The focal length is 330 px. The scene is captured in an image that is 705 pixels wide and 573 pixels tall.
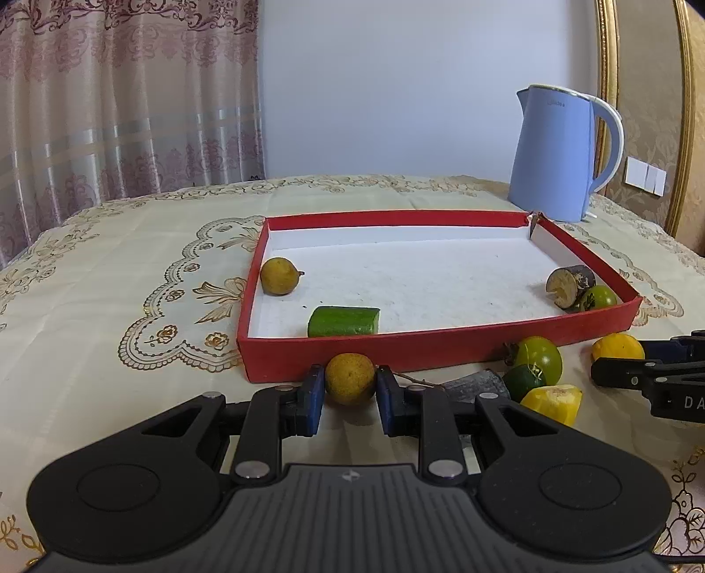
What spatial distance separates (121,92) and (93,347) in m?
0.887

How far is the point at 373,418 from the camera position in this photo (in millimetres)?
163

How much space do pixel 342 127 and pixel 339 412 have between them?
1208 mm

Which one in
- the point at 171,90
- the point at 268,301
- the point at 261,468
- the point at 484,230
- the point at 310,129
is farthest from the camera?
the point at 310,129

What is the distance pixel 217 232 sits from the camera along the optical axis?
381mm

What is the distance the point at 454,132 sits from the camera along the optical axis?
1.062 meters

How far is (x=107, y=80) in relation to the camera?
1.908 feet

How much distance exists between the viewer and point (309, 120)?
45.82 inches

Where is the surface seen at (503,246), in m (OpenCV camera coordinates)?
(0.176, -0.054, 0.348)

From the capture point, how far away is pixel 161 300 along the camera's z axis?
0.254m

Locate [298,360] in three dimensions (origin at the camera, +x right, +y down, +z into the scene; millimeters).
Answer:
(-28, 36, 172)

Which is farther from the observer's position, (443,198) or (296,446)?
(443,198)

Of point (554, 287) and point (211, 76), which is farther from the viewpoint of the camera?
point (211, 76)

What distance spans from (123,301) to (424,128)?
3.737 feet

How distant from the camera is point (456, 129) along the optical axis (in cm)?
105.3

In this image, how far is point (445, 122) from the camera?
3.443 ft

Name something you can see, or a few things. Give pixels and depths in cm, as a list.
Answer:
- brown-yellow round fruit [350,379]: 13.5 cm
- red tray [441,348]: 17.9 cm

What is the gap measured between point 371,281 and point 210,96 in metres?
1.120
